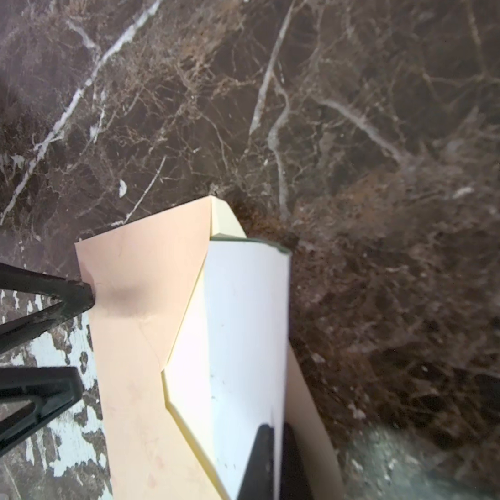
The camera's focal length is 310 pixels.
Q: how much to nudge the hand left or right for the envelope
A: 6.5 centimeters to the left
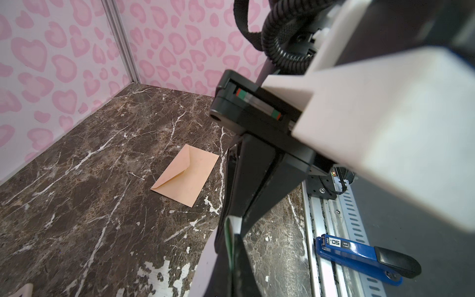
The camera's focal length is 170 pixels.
Q: how much to nudge the hand left or right for the envelope
A: 12.3 centimeters to the left
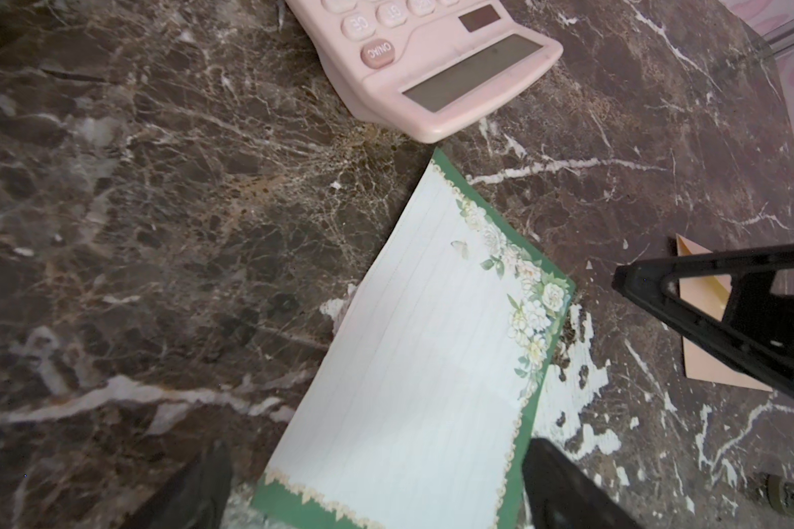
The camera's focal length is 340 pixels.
Q: how much to nudge the hand left or right for the pink calculator
A: 2.7 centimeters to the right
